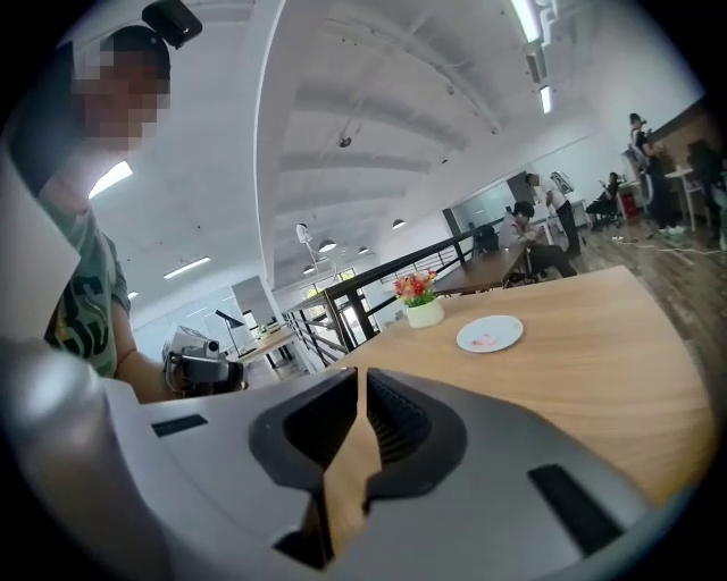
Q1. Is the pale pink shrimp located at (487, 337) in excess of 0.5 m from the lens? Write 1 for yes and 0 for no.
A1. 0

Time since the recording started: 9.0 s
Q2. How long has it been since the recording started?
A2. It has been 9.0 s since the recording started.

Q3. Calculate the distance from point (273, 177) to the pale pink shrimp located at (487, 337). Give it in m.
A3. 1.83

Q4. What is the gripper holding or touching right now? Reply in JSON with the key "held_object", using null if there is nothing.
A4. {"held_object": null}

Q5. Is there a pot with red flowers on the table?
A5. Yes, a pot with red flowers is on the table.

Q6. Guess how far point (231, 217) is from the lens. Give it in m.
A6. 3.42

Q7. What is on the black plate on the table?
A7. The plate is white, not black, and it has something small and pale pink on it.

